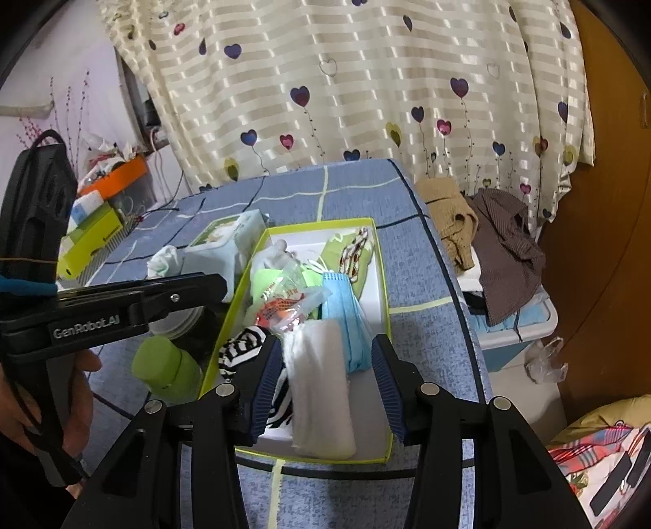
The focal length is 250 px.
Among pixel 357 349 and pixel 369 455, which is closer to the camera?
pixel 369 455

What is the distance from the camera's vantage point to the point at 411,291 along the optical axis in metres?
0.262

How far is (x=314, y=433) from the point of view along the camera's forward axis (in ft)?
0.494

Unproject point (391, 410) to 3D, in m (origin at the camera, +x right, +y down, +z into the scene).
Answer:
(0.024, 0.048, 0.078)

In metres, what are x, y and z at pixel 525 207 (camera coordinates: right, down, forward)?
(0.688, -0.237, 0.626)

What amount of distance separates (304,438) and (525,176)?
0.901 m

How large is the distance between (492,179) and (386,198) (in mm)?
566

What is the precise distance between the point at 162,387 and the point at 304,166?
67.8 cm

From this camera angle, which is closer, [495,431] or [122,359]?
[495,431]

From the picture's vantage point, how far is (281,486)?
140mm

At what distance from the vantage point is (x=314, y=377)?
0.537ft

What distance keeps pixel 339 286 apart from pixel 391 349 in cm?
11.3

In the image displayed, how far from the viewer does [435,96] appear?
0.511 m

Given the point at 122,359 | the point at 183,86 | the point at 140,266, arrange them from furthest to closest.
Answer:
the point at 183,86, the point at 140,266, the point at 122,359

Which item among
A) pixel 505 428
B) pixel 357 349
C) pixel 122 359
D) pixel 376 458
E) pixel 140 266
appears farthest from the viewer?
pixel 140 266

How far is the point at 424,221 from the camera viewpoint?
1.092ft

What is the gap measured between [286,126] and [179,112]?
340mm

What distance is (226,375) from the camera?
0.189 meters

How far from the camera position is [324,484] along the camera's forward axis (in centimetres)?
13.8

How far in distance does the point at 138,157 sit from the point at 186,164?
286mm

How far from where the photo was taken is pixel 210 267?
0.876 feet

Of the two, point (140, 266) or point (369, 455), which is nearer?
point (369, 455)

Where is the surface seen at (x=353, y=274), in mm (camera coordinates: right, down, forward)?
(29, -2, 252)
